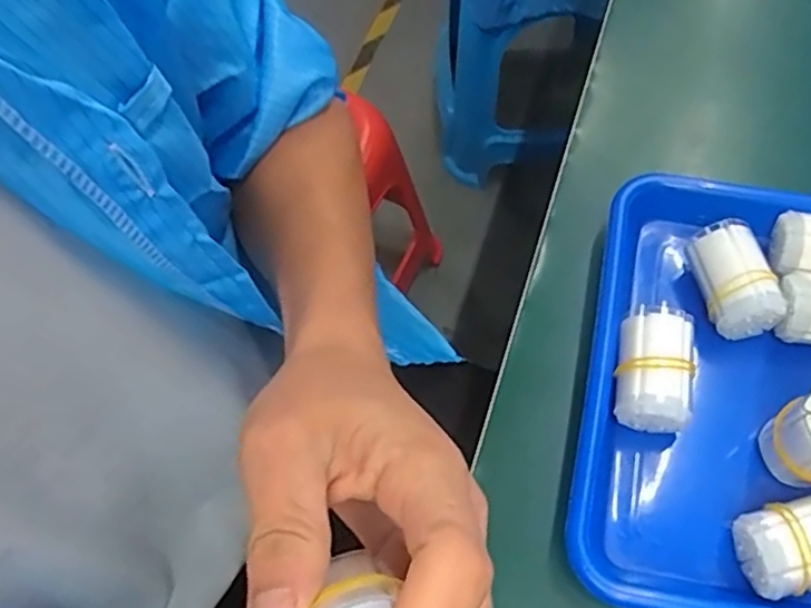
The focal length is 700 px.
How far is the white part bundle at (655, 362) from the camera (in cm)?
37.2
